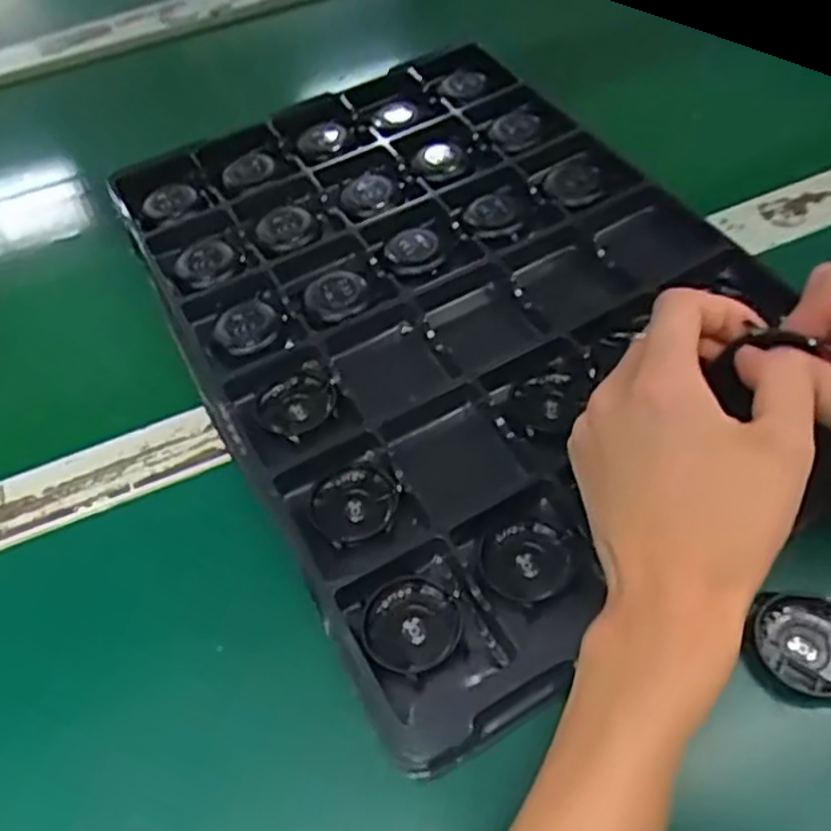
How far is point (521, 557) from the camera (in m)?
0.35
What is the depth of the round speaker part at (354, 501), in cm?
38.3
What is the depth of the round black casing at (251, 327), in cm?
45.6
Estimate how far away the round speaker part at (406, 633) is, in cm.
34.5
